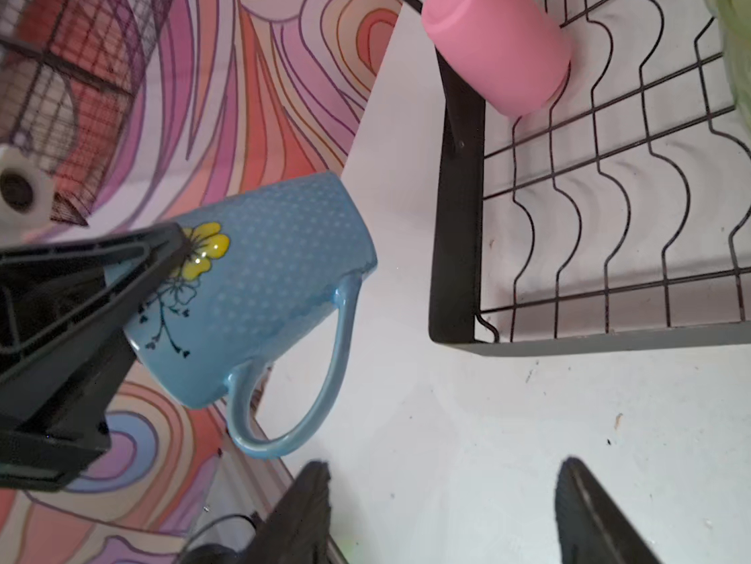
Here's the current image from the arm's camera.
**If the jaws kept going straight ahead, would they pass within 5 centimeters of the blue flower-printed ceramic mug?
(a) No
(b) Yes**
(a)

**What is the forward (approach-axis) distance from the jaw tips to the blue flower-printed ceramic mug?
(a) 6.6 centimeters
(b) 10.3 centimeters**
(b)

